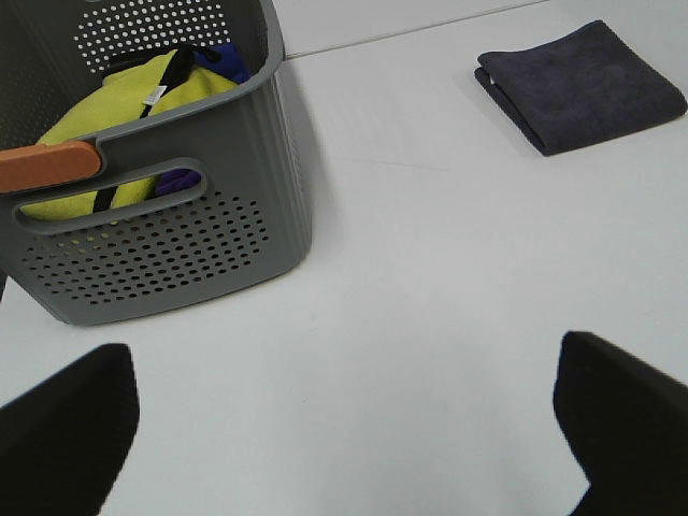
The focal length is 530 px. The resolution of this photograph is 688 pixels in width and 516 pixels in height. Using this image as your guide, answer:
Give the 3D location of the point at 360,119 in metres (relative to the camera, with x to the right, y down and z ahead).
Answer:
(0.020, -0.123, 0.570)

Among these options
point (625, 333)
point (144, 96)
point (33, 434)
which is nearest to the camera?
point (33, 434)

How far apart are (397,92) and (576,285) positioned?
0.296 metres

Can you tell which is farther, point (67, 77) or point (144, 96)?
point (67, 77)

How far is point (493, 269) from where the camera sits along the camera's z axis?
42.5 centimetres

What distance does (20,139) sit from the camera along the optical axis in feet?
1.570

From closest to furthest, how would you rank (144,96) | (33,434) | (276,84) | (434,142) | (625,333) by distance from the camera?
(33,434)
(276,84)
(625,333)
(144,96)
(434,142)

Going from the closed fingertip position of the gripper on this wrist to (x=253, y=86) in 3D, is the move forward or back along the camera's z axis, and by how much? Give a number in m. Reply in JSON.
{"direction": "forward", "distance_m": 0.179}

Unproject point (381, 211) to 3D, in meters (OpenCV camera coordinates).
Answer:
(0.036, -0.021, 0.482)

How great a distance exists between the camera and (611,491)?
101mm

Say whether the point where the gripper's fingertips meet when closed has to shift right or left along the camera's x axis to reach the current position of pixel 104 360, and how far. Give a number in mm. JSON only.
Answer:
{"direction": "left", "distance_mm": 47}

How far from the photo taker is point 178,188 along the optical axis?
40.3cm

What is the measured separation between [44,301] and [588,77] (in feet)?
1.746

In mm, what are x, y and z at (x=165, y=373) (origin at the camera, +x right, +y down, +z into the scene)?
(-133, 104, 400)

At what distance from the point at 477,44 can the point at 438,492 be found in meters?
0.506

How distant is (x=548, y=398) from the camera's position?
34.9cm

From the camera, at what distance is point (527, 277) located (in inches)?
16.37

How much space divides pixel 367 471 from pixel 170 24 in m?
0.494

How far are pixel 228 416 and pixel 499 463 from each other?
0.182 metres

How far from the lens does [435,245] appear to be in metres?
0.447

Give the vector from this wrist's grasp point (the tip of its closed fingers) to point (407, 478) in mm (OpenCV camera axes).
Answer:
(41, 120, 211)

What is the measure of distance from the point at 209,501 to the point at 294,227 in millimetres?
193

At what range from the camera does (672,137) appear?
499mm

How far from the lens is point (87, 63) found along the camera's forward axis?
0.588 m

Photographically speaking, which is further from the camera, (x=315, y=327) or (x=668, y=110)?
(x=668, y=110)

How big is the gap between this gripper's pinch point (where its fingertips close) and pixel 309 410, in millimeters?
265

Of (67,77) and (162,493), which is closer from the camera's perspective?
(162,493)
